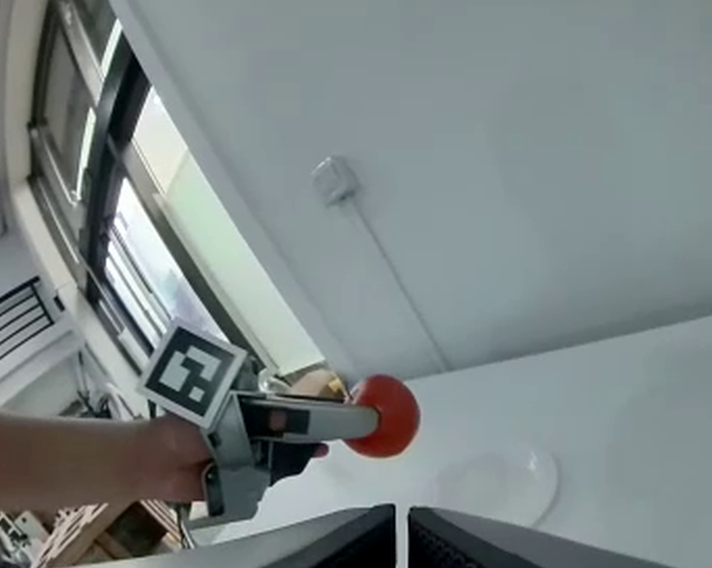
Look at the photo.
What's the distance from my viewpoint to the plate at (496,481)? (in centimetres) 29.7 cm
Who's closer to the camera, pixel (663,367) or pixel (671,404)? Pixel (671,404)
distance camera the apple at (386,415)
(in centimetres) 26.4 cm
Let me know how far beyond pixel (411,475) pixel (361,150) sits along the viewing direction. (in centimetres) 26.0 cm
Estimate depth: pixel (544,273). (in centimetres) 54.3 cm
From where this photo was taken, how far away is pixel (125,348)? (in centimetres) 299.2 cm
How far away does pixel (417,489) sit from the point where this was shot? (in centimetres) 36.6 cm
